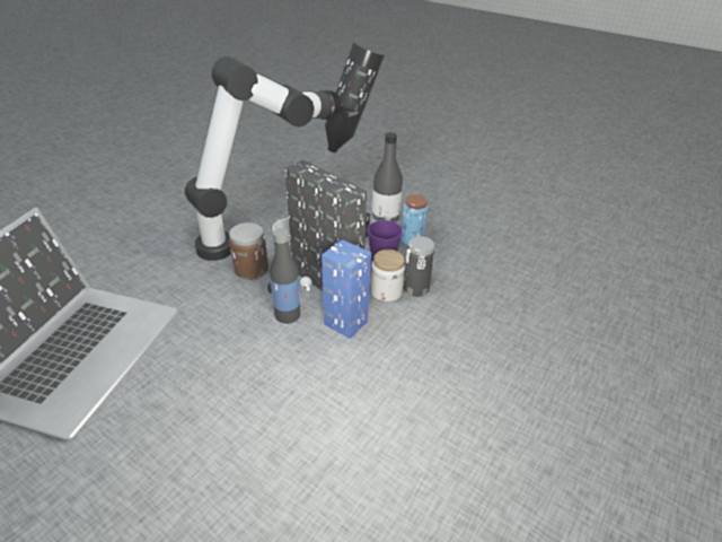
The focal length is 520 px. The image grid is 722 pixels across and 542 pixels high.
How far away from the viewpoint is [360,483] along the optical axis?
875 millimetres

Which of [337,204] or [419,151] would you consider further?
[419,151]

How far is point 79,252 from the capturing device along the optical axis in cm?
135.9

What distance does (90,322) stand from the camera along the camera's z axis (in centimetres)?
114.0

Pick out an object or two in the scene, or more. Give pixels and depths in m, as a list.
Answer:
- box (322,216): 1.121 m
- bottle (387,184): 1.312 m
- jar (419,267): 1.191 m

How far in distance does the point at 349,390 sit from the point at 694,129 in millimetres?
1947

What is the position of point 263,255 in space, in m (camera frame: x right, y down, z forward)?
(-0.239, -0.037, 1.263)

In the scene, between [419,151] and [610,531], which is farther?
[419,151]

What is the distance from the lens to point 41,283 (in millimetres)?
1116

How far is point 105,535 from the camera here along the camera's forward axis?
2.618ft

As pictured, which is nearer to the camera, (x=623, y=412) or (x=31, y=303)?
(x=623, y=412)

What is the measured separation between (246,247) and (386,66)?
1798 millimetres

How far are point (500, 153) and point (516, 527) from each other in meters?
1.39

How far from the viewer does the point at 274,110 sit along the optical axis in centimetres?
120.8

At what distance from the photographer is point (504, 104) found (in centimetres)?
227.8

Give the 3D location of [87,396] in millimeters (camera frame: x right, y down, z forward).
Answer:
(-523, 241, 985)

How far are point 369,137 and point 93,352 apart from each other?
1.27 metres

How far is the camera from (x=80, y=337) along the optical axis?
1.10 m
